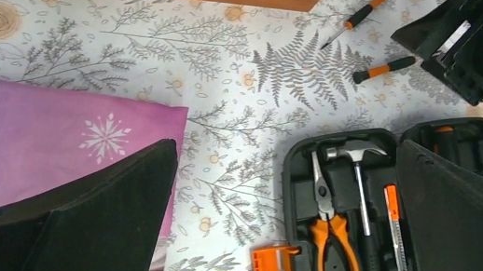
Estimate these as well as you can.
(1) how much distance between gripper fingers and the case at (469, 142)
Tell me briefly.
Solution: It measures 0.389 m.
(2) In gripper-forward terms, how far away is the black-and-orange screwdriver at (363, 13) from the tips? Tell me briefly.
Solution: 0.304 m or so.
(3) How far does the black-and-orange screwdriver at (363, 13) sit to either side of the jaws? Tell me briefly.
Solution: Looks like 0.093 m right.
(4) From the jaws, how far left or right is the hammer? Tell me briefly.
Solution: Estimate: 0.073 m right.
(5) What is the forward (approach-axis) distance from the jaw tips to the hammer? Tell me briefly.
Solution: 0.141 m ahead.
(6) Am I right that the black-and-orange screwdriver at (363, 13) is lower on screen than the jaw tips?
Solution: No.
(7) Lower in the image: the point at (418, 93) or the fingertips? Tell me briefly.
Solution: In the image, the fingertips appear lower than the point at (418, 93).
